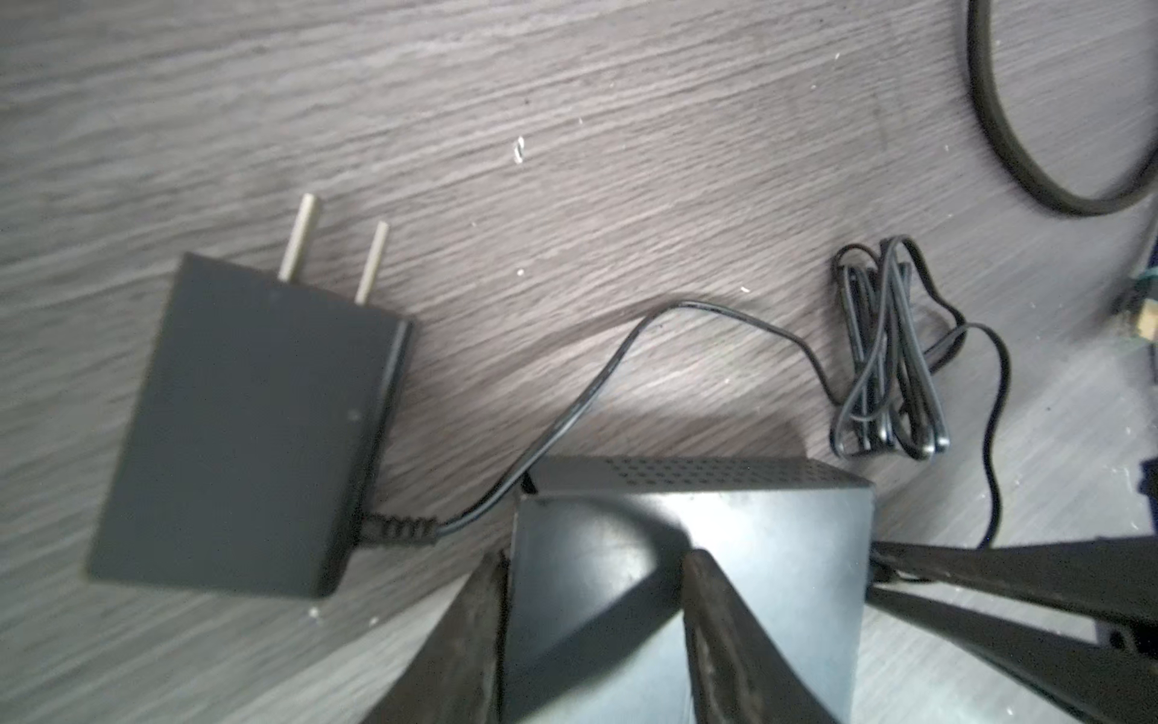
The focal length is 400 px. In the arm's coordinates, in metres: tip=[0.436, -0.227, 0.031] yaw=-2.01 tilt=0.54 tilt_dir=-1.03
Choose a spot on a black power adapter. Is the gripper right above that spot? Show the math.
Black power adapter: pixel (247, 466)
Where the gripper would land: (589, 580)
Gap right in the picture: about -0.062 m
Gap up in the picture: about 0.033 m
Picture right, in the arm's axes = (cos(yaw), sin(yaw)) = (cos(-2.01), sin(-2.01)) = (-0.425, -0.905)
Picture up, in the arm's axes = (-sin(yaw), cos(yaw)) = (0.905, -0.425)
Move = gap right * picture right + gap up * picture up = -0.062 * (-0.425, -0.905) + 0.033 * (0.905, -0.425) = (0.056, 0.042) m
New position = tip + move = (0.436, -0.227) + (0.056, 0.042) = (0.492, -0.185) m
Distance to move = sqrt(0.056^2 + 0.042^2) = 0.070 m
Lined up (within 0.02 m)? 0.070 >= 0.02, so no
